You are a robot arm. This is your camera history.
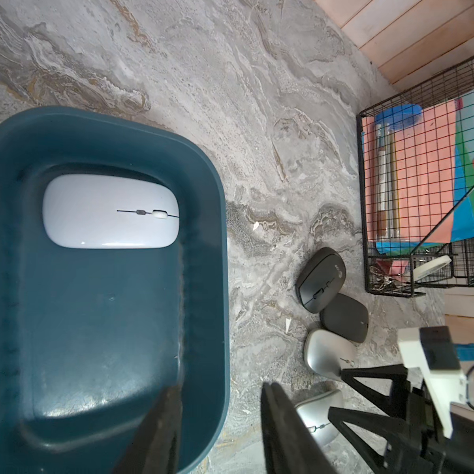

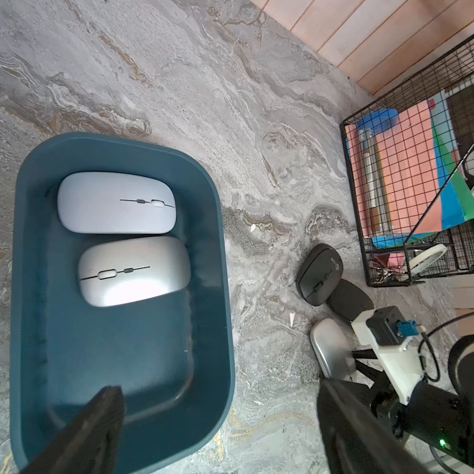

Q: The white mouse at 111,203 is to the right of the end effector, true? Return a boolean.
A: False
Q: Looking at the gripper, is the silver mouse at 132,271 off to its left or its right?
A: Left
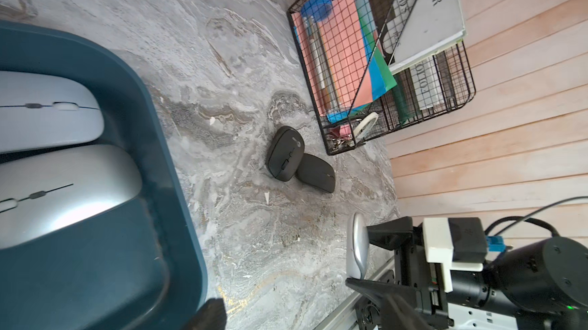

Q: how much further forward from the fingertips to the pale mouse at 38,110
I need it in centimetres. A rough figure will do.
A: 12 centimetres
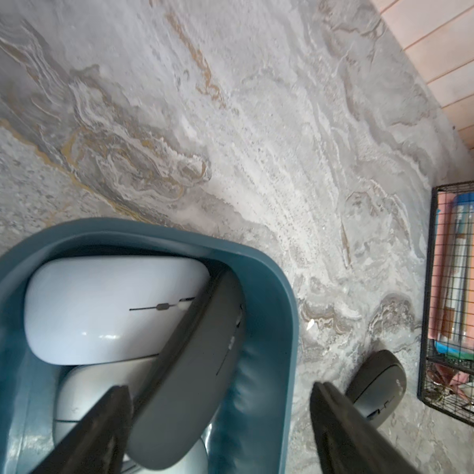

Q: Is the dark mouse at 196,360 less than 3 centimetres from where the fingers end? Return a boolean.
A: False
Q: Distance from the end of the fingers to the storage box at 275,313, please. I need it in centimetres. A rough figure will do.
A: 9 centimetres
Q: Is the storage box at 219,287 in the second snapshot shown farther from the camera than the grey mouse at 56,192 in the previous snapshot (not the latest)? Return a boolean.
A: True
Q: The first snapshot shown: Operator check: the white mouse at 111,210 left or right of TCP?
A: Left
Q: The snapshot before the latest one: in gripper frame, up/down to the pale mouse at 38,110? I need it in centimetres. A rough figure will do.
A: 5 centimetres up
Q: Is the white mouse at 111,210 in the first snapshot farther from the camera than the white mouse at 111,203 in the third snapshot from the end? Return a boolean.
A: False
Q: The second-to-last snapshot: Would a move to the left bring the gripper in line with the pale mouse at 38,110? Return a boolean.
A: True
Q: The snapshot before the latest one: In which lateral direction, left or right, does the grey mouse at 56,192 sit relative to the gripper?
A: Left
